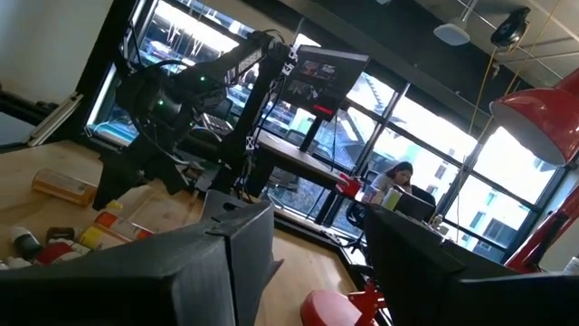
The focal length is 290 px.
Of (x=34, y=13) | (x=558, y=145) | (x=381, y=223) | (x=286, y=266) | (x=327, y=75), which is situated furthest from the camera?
(x=34, y=13)

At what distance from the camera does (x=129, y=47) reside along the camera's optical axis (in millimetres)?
669

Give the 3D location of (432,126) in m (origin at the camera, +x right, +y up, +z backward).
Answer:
(1.705, 0.459, -3.621)

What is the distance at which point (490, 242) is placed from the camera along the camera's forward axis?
13.140 ft

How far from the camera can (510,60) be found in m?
3.38

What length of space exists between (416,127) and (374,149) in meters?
0.59

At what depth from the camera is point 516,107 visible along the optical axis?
39.3 centimetres

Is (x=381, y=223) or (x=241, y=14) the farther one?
(x=241, y=14)

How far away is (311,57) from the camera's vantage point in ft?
4.43

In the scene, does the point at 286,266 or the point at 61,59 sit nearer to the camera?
the point at 286,266

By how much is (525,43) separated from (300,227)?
3.61 m

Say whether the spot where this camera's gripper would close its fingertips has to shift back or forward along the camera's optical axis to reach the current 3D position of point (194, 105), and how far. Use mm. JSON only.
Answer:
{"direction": "forward", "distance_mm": 354}

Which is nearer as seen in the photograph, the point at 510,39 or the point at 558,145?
the point at 558,145

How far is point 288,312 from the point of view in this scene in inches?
18.09

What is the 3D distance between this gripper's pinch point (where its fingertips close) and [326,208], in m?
3.17

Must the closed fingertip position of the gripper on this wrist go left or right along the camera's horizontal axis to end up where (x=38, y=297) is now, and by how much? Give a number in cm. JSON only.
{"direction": "left", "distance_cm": 4.2}

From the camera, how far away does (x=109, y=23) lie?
0.63m

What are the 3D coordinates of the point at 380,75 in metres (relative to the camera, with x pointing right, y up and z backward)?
(1.013, 1.039, -3.473)

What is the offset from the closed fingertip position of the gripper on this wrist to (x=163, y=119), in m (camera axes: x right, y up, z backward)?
(-0.206, 0.083, -0.326)

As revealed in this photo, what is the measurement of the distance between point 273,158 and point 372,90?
2714 mm

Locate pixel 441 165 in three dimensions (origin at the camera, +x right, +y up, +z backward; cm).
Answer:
(187.0, -2.3, -372.5)

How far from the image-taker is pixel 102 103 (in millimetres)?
679

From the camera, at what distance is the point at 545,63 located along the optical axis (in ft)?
10.33

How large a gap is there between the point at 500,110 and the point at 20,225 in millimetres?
656

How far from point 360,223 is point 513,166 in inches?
87.83

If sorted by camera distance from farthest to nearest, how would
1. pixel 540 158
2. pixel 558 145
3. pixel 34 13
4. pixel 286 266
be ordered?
pixel 34 13
pixel 286 266
pixel 540 158
pixel 558 145

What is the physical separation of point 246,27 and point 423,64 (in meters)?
2.05
